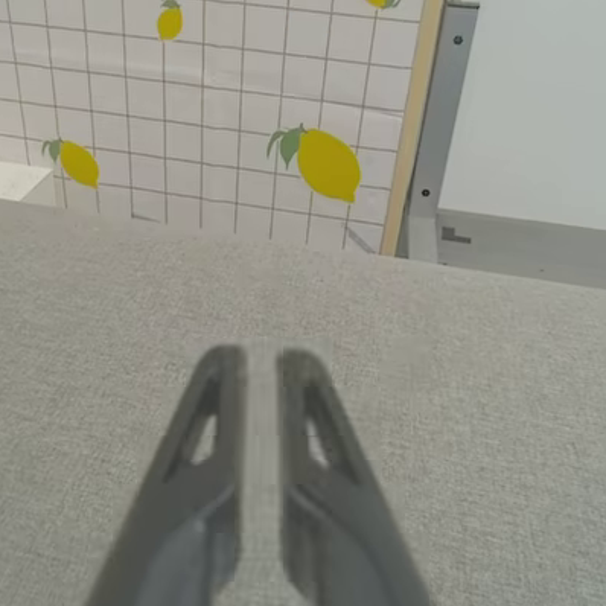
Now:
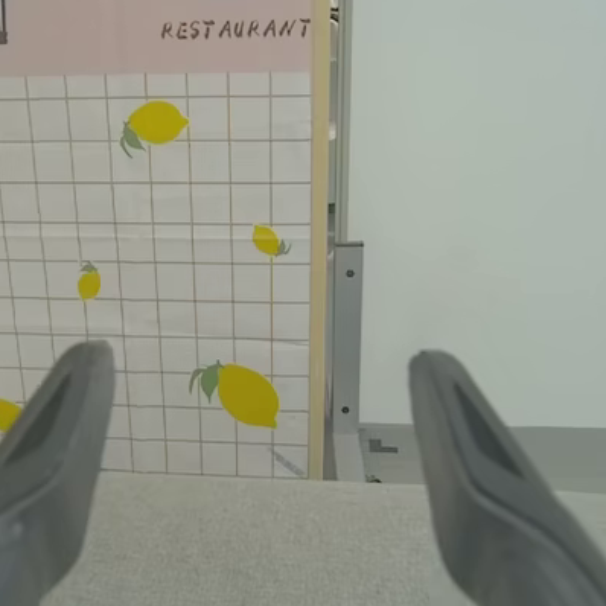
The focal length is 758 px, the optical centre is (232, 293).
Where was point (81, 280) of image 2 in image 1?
[161, 18]
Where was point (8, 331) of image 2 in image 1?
[80, 68]
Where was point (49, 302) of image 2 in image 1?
[125, 39]
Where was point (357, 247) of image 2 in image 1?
[471, 9]
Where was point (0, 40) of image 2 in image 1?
out of view
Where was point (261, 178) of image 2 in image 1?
out of view
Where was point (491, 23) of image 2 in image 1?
out of view
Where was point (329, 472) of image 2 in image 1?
[401, 252]
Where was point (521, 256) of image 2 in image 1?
out of view
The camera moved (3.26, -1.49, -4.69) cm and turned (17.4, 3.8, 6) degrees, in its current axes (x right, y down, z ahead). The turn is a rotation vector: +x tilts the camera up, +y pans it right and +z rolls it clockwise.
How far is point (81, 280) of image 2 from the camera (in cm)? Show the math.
Match in image 1: (161, 18)
Lens distortion: small
Corrected for the turn = (161, 18) rotated by (-17.4, -3.8, -6) degrees = (100, 269)
Disparity in x = 100 − 81 = 19 px
Pixels from centre = 100 − 232 = -132 px
Depth = (focal length × move right − pixels from centre × move ahead) ÷ disparity = (758 × 3.26 − (-132) × (-4.69)) ÷ 19 = (2471.08 − 619.08) ÷ 19 = 1852 ÷ 19 = 97.5 cm
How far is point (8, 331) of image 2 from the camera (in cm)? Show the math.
Match in image 1: (80, 68)
Lens distortion: small
Corrected for the turn = (80, 68) rotated by (-17.4, -3.8, -6) degrees = (23, 322)
Disparity in x = 23 − 8 = 15 px
Pixels from centre = 23 − 232 = -209 px
Depth = (focal length × move right − pixels from centre × move ahead) ÷ disparity = (758 × 3.26 − (-209) × (-4.69)) ÷ 15 = (2471.08 − 980.21) ÷ 15 = 1490.87 ÷ 15 = 99.4 cm
